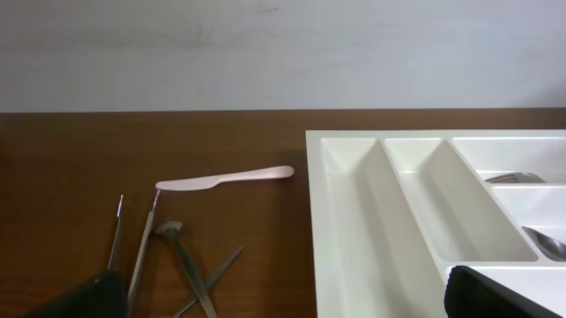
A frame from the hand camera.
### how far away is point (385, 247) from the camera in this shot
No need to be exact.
roughly 33 cm

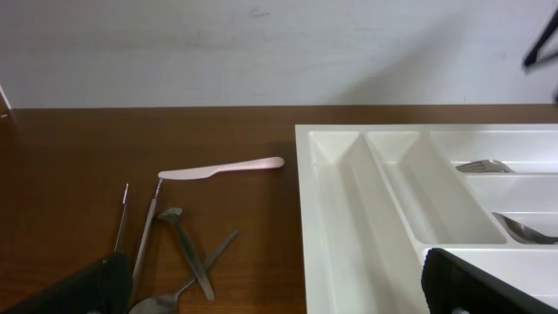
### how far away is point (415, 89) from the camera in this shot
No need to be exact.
roughly 61 cm

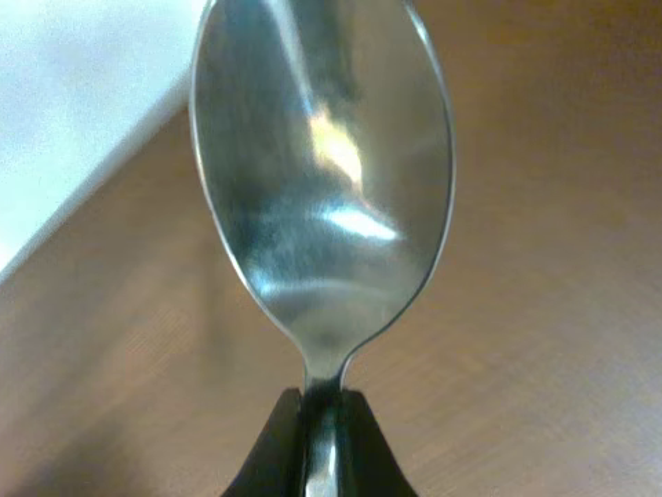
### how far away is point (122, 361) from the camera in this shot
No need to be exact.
roughly 31 cm

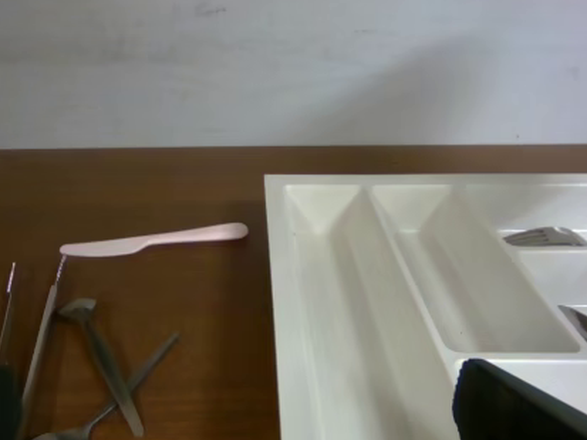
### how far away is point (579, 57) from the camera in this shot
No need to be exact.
roughly 61 cm

